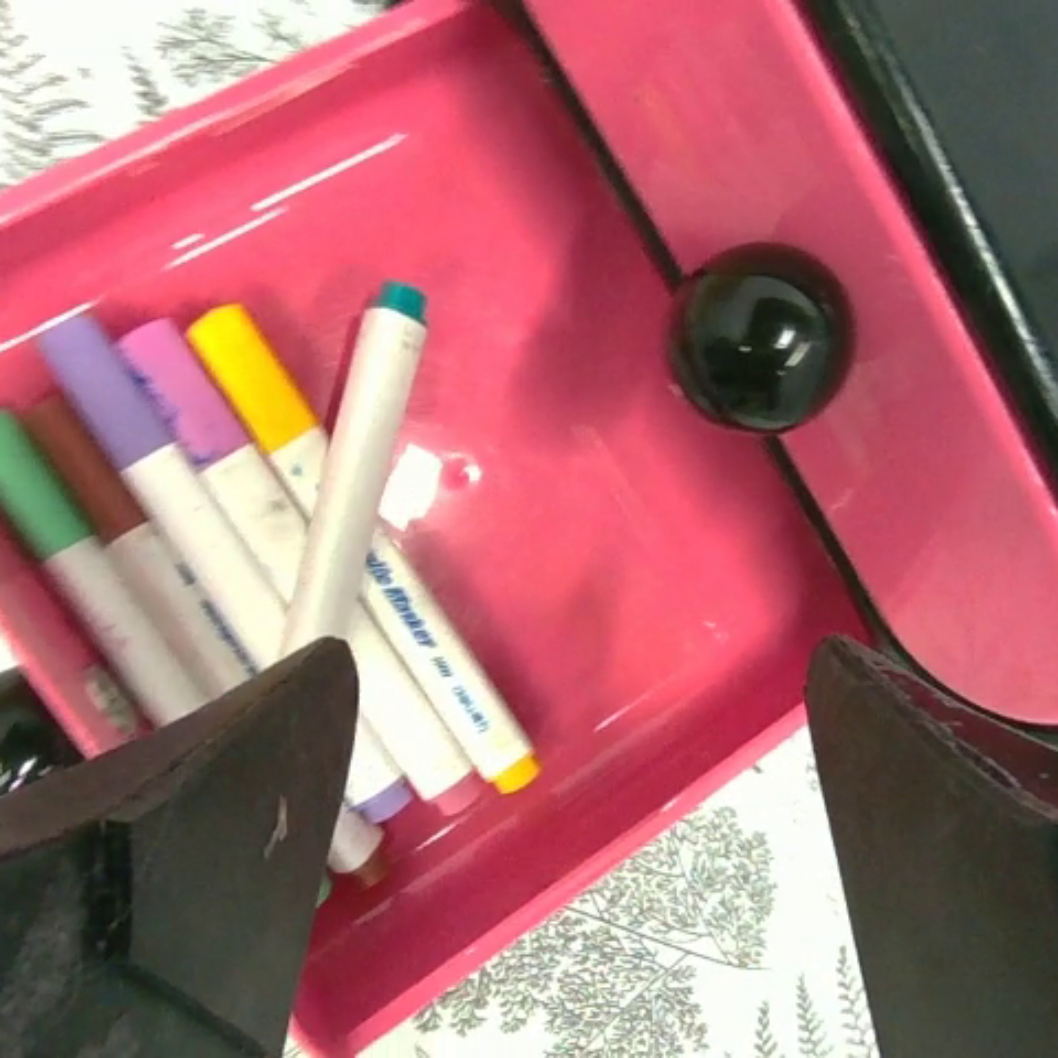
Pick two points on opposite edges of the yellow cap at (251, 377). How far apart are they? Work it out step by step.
True span ≈ 3.1 cm
Edge pixels: (208, 312), (293, 440)
Span in pixels = √((293 - 208)² + (440 - 312)²) = 154 px
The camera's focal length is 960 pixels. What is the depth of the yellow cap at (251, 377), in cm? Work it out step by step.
Distance = focal length · true span / span in pixels = 960 · 3.1 / 154 = 19.3 cm
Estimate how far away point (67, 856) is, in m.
0.068
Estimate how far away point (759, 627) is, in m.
0.243
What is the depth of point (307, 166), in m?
0.202
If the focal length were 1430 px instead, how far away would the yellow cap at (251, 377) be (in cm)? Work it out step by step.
Distance = focal length · true span / span in pixels = 1430 · 3.1 / 154 = 28.8 cm
